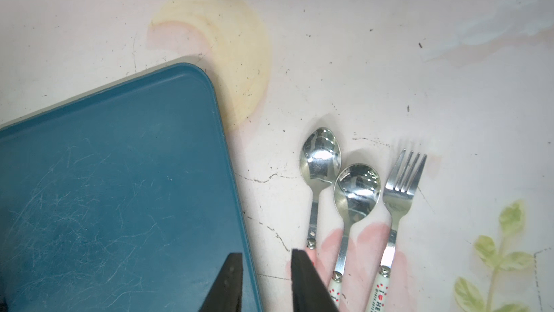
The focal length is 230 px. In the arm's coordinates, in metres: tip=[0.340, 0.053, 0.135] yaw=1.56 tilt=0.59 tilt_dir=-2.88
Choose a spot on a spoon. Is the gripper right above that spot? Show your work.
Spoon: pixel (358, 187)
Going straight down, the gripper lands at: (288, 206)
Error right in the picture ≈ 0.058 m
Error up in the picture ≈ 0.022 m
Picture right, in the arm's axes = (cos(yaw), sin(yaw)) = (cos(1.56), sin(1.56)) = (0.011, 1.000)
Picture up, in the arm's axes = (-sin(yaw), cos(yaw)) = (-1.000, 0.011)
Move = error right · picture right + error up · picture up = 0.058 · (0.011, 1.000) + 0.022 · (-1.000, 0.011) = (-0.021, 0.058) m
New position = tip + move = (0.340, 0.053) + (-0.021, 0.058) = (0.319, 0.111) m
Distance to move = √((-0.021)² + 0.058²) = 0.062 m
Lined up (within 0.02 m)? 0.062 ≥ 0.02, so no
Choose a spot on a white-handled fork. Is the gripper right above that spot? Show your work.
White-handled fork: pixel (401, 186)
Going straight down, the gripper lands at: (288, 206)
Error right in the picture ≈ 0.098 m
Error up in the picture ≈ 0.021 m
Picture right, in the arm's axes = (cos(yaw), sin(yaw)) = (cos(1.56), sin(1.56)) = (0.011, 1.000)
Picture up, in the arm's axes = (-sin(yaw), cos(yaw)) = (-1.000, 0.011)
Move = error right · picture right + error up · picture up = 0.098 · (0.011, 1.000) + 0.021 · (-1.000, 0.011) = (-0.020, 0.098) m
New position = tip + move = (0.340, 0.053) + (-0.020, 0.098) = (0.320, 0.151) m
Distance to move = √((-0.020)² + 0.098²) = 0.100 m
Lined up (within 0.02 m)? 0.100 ≥ 0.02, so no
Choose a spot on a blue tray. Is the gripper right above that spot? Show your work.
Blue tray: pixel (102, 186)
Going straight down, the gripper lands at: (288, 206)
Error right in the picture ≈ -0.203 m
Error up in the picture ≈ 0.013 m
Picture right, in the arm's axes = (cos(yaw), sin(yaw)) = (cos(1.56), sin(1.56)) = (0.011, 1.000)
Picture up, in the arm's axes = (-sin(yaw), cos(yaw)) = (-1.000, 0.011)
Move = error right · picture right + error up · picture up = -0.203 · (0.011, 1.000) + 0.013 · (-1.000, 0.011) = (-0.015, -0.203) m
New position = tip + move = (0.340, 0.053) + (-0.015, -0.203) = (0.325, -0.150) m
Distance to move = √((-0.015)² + (-0.203)²) = 0.204 m
Lined up (within 0.02 m)? 0.204 ≥ 0.02, so no
